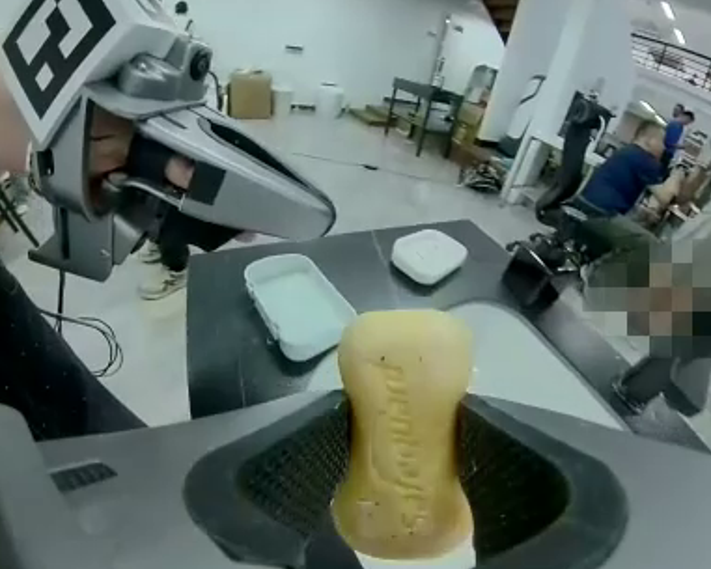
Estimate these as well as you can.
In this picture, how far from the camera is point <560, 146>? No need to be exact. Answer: About 181cm.
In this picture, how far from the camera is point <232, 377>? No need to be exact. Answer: About 25cm.
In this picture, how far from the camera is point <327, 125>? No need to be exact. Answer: About 386cm.
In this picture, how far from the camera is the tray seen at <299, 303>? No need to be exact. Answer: About 30cm.
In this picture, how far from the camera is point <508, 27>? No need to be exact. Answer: About 291cm.
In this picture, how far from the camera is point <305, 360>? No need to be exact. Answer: About 27cm.
